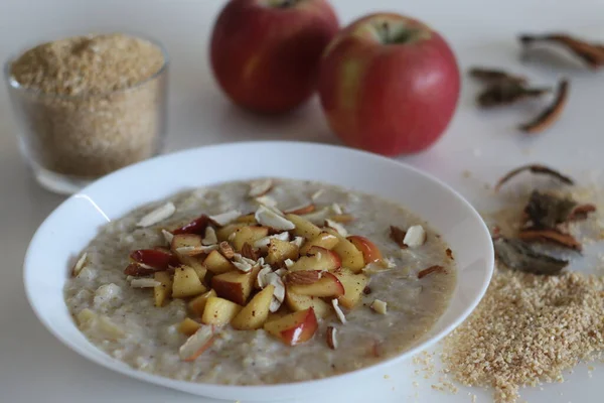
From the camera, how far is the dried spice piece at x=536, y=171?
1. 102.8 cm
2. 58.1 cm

2

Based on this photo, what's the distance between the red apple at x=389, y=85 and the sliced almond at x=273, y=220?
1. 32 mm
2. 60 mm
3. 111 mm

3

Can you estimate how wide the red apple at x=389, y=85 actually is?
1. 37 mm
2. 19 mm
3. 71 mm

3

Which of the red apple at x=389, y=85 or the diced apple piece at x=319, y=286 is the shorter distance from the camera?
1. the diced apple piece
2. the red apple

1

